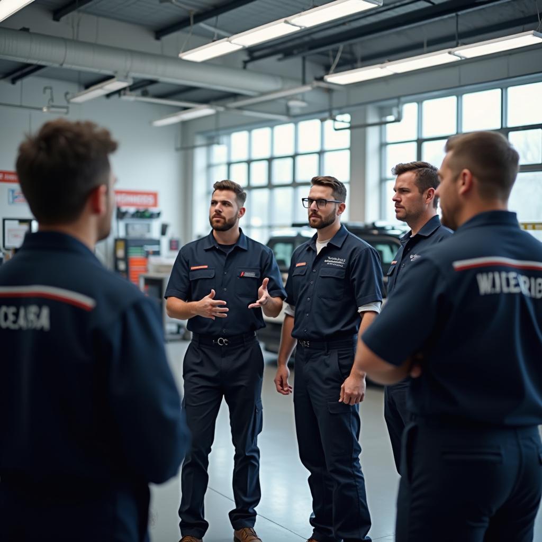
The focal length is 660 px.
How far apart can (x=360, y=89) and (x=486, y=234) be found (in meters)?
10.5

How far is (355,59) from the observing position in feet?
37.0

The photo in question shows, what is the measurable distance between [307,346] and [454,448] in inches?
62.6

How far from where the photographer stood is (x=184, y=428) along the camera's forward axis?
135 centimetres

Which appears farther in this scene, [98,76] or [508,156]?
[98,76]

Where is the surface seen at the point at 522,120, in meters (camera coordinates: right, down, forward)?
(3.74, -2.23, 9.84)

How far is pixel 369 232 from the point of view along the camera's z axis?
7512 mm

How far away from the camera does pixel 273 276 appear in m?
3.45

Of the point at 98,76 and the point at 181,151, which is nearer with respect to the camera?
the point at 98,76

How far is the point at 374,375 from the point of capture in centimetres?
166

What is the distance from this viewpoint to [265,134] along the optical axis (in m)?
14.2

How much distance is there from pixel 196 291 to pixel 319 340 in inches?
27.6

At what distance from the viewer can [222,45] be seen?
7.74m

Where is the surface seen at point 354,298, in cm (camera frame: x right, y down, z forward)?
(40, 13, 313)

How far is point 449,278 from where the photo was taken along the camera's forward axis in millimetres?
1579

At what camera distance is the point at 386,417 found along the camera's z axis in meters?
3.15

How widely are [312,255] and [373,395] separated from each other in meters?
3.66

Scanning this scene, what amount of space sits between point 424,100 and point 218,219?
862 cm

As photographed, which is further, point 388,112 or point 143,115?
point 143,115

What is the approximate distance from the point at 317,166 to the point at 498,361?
11.5 meters

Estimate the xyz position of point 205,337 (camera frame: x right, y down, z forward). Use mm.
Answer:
(-321, 327, 3260)

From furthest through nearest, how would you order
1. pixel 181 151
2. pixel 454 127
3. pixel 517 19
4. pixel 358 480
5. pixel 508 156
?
pixel 181 151 → pixel 454 127 → pixel 517 19 → pixel 358 480 → pixel 508 156

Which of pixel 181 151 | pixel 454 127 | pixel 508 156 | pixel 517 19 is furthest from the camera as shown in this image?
pixel 181 151
